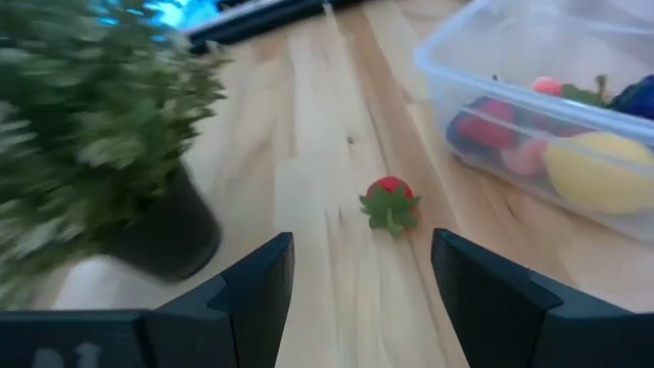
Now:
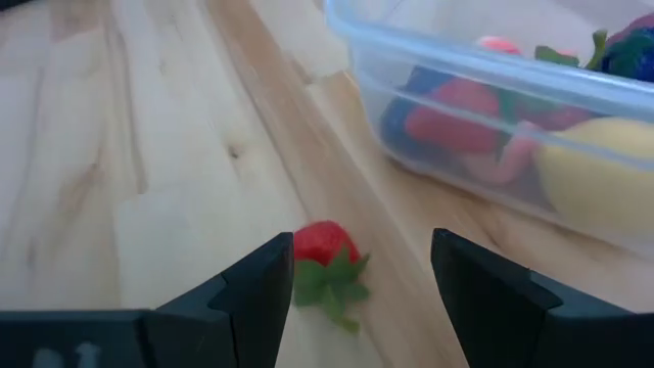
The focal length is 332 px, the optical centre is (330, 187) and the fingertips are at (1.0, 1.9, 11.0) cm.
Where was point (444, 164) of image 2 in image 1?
[488, 157]
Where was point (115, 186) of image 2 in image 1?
[277, 153]
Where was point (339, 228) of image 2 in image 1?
[404, 183]
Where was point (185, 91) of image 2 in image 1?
[327, 104]
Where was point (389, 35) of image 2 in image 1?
[454, 73]
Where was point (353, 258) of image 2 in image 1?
[408, 194]
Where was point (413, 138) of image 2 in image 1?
[464, 135]
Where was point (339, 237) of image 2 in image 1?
[402, 184]
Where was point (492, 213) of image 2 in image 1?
[517, 196]
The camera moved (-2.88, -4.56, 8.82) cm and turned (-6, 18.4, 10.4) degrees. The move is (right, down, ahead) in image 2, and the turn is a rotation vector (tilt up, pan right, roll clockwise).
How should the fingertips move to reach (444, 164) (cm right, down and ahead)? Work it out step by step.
In image 1: (488, 157)
Lens distortion: small
Without the rotation = (488, 157) rotated by (6, -18.4, -10.4) degrees = (363, 109)
Parallax in x = 363 - 444 = -81 px
Pixels from centre = 363 - 330 = 33 px
Depth = (focal length · move right - pixels from centre · move ahead) / parallax = (332 · (-2.88) - 33 · 8.82) / (-81) = (-956.16 - 291.06) / (-81) = -1247.22 / (-81) = 15.4 cm
Right of the camera = (x - centre x) · depth / focal length = (444 - 330) · 15.4 / 332 = 5.3 cm
Down from the camera = (y - centre y) · depth / focal length = (164 - 187) · 15.4 / 332 = -1.1 cm
Offset = (right, down, depth) - fingertips = (5.3, -1.1, 15.4) - (1.0, 1.9, 11.0) = (4.3, -3.0, 4.4) cm
Would closing now pinch that exact spot? no
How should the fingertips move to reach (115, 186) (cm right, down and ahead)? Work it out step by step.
In image 1: (277, 153)
Lens distortion: small
Without the rotation = (277, 153) rotated by (6, -18.4, -10.4) degrees = (146, 133)
Parallax in y = 133 - 186 = -53 px
Pixels from centre = 133 - 187 = -54 px
Depth = (focal length · move down - pixels from centre · move ahead) / parallax = (332 · (-4.56) - (-54) · 8.82) / (-53) = (-1513.92 - (-476.28)) / (-53) = -1037.64 / (-53) = 19.6 cm
Right of the camera = (x - centre x) · depth / focal length = (115 - 330) · 19.6 / 332 = -12.7 cm
Down from the camera = (y - centre y) · depth / focal length = (186 - 187) · 19.6 / 332 = -0.1 cm
Offset = (right, down, depth) - fingertips = (-12.7, -0.1, 19.6) - (1.0, 1.9, 11.0) = (-13.7, -2.0, 8.6) cm
Would closing now pinch that exact spot? no
